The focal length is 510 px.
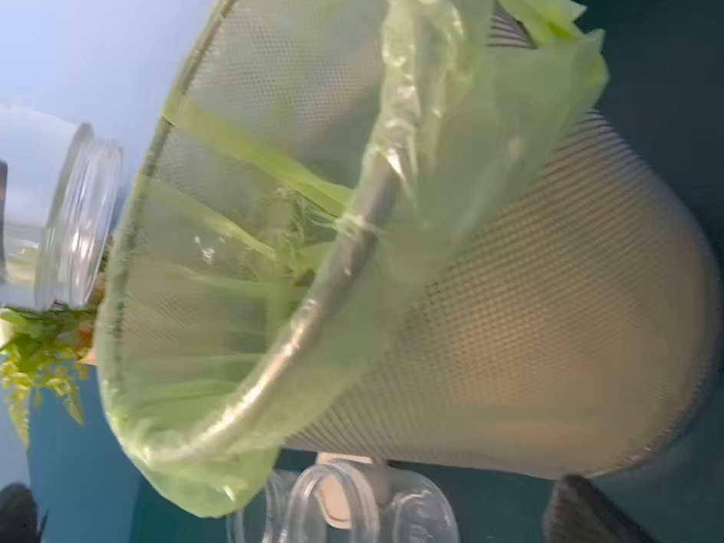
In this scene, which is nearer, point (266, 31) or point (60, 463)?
point (266, 31)

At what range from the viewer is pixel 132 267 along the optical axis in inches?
12.08

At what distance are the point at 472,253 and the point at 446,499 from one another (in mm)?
293

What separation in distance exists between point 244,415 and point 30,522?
0.225 feet

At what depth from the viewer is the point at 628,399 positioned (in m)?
0.289

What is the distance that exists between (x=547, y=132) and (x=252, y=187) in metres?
0.238

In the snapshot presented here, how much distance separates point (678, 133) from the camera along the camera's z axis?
37.4 centimetres

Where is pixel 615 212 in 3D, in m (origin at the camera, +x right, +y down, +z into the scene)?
(0.106, -0.026, 0.243)

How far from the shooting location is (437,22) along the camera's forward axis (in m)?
0.133

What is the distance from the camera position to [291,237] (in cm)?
37.4

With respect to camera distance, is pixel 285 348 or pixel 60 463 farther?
pixel 60 463

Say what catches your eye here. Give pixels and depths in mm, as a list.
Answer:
- bin (535, 309): 218 mm
- jar (35, 166): 186 mm

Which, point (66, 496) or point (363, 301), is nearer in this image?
point (363, 301)

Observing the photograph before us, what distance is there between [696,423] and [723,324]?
53 millimetres

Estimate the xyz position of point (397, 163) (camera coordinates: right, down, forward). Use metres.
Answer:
(0.008, -0.027, 0.136)

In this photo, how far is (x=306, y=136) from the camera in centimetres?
36.7

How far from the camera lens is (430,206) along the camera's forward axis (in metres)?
0.143

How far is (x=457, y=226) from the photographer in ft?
0.498
